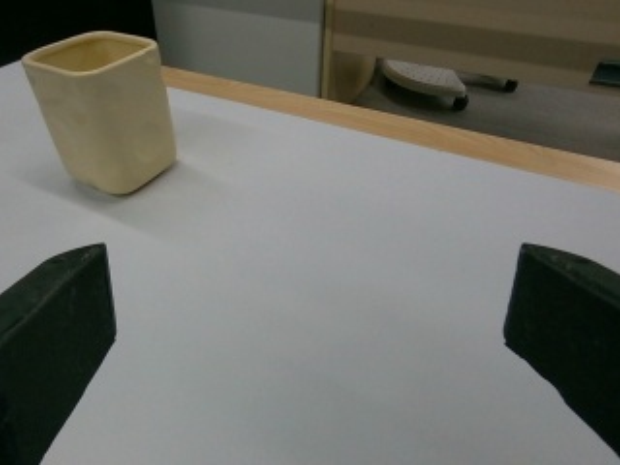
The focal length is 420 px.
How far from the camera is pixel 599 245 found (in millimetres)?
324

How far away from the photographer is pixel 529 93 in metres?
1.96

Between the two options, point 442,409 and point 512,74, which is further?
point 512,74

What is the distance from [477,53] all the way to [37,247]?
4.399 feet

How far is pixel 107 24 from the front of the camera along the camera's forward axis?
127.9 cm

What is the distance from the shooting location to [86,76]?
0.27 meters

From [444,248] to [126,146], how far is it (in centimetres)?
25.2

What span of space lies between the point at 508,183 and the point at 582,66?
42.76 inches

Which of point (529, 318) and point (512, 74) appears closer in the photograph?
point (529, 318)

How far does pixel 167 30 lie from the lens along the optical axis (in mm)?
1568

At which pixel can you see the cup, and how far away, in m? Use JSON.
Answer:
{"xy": [107, 107], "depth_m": 0.291}

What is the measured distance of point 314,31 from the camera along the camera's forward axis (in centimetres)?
141.7

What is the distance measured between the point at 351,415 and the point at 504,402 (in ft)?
0.26

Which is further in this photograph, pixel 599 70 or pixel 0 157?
pixel 599 70

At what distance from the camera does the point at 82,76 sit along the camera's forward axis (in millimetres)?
270

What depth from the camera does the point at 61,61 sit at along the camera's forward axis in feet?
1.05

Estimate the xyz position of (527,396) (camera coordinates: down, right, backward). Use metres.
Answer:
(0.086, 0.113, -0.231)

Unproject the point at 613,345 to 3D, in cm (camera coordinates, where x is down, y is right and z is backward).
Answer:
(1.8, 4.9, -7.3)
